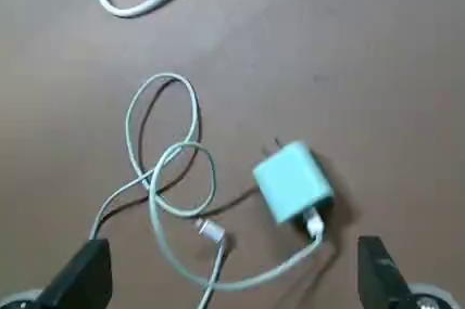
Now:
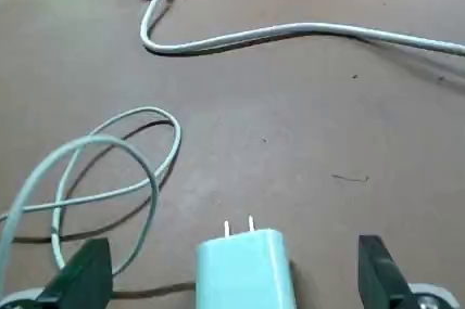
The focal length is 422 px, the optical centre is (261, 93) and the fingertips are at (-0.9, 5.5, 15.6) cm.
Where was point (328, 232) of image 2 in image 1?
[328, 123]
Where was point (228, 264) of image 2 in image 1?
[277, 175]
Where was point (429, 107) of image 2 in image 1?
out of view
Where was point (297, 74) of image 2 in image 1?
out of view
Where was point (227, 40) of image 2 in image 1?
out of view
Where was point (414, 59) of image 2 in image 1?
out of view
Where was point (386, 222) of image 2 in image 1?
[365, 105]
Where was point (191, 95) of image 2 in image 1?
[177, 47]
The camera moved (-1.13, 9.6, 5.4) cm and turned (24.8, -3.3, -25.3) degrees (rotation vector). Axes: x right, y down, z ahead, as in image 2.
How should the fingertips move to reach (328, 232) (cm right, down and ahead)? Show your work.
In image 1: (328, 123)
Lens distortion: small
Without the rotation = (328, 123) rotated by (-24.8, 3.3, 25.3) degrees = (298, 359)
Disparity in y = 359 - 232 = 127 px
Pixels from centre = 359 - 93 = 266 px
Depth = (focal length * move down - pixels from centre * move ahead) / disparity = (422 * 9.6 - 266 * 5.4) / 127 = (4051.2 - 1436.4) / 127 = 2614.8 / 127 = 20.6 cm
Right of the camera = (x - centre x) * depth / focal length = (328 - 261) * 20.6 / 422 = 3.3 cm
Down from the camera = (y - centre y) * depth / focal length = (232 - 93) * 20.6 / 422 = 6.8 cm
Offset = (right, down, depth) - fingertips = (3.3, 6.8, 20.6) - (-0.9, 5.5, 15.6) = (4.2, 1.3, 5.0) cm
Is that point where the fingertips would close? no
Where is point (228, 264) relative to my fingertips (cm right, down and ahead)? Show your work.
In image 1: (277, 175)
Lens distortion: small
Without the rotation = (277, 175) rotated by (-24.8, 3.3, 25.3) degrees = (217, 395)
Disparity in y = 395 - 264 = 131 px
Pixels from centre = 395 - 93 = 302 px
Depth = (focal length * move down - pixels from centre * move ahead) / disparity = (422 * 9.6 - 302 * 5.4) / 131 = (4051.2 - 1630.8) / 131 = 2420.4 / 131 = 18.5 cm
Right of the camera = (x - centre x) * depth / focal length = (228 - 261) * 18.5 / 422 = -1.4 cm
Down from the camera = (y - centre y) * depth / focal length = (264 - 93) * 18.5 / 422 = 7.5 cm
Offset = (right, down, depth) - fingertips = (-1.4, 7.5, 18.5) - (-0.9, 5.5, 15.6) = (-0.5, 2.0, 2.9) cm
Is that point where the fingertips would close? no
